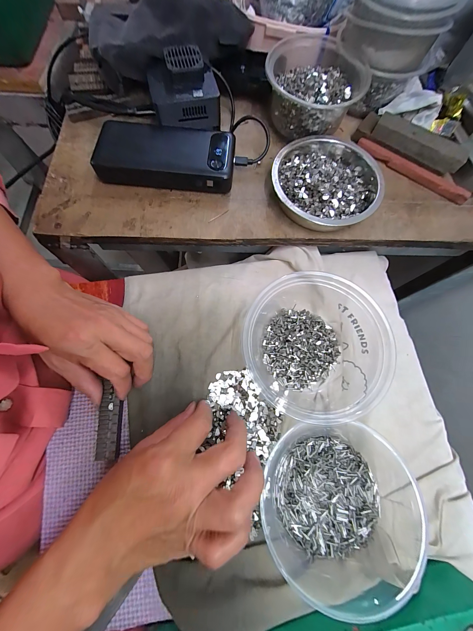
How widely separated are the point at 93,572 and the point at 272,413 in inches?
6.57

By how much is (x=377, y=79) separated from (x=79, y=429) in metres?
0.502

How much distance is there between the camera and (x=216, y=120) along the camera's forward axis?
0.298 meters

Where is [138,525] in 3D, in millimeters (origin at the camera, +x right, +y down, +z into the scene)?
(-61, 130, 146)

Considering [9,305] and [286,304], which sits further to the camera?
[286,304]

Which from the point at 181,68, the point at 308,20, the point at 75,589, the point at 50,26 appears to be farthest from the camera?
the point at 50,26

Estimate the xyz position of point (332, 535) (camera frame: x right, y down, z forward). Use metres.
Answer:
(0.080, 0.183, 0.197)

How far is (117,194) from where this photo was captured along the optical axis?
0.914 ft

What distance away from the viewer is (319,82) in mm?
261

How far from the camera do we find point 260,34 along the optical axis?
30.5 centimetres

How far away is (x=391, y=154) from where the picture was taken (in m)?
0.297

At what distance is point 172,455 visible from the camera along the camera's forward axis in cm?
15.8

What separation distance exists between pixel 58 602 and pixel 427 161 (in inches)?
20.14

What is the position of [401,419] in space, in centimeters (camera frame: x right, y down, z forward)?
(17.5, 11.0, 25.1)

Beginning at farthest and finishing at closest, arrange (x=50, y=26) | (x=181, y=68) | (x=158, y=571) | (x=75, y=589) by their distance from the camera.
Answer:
(x=50, y=26)
(x=181, y=68)
(x=158, y=571)
(x=75, y=589)

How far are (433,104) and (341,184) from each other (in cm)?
15.1

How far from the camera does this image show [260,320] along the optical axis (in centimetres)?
26.7

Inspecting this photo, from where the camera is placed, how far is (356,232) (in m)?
0.275

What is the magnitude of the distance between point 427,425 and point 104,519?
0.996 ft

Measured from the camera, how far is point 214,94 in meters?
0.272

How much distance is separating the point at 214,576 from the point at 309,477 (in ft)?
0.347

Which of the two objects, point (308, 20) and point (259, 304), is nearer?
point (259, 304)

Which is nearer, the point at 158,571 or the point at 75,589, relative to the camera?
the point at 75,589
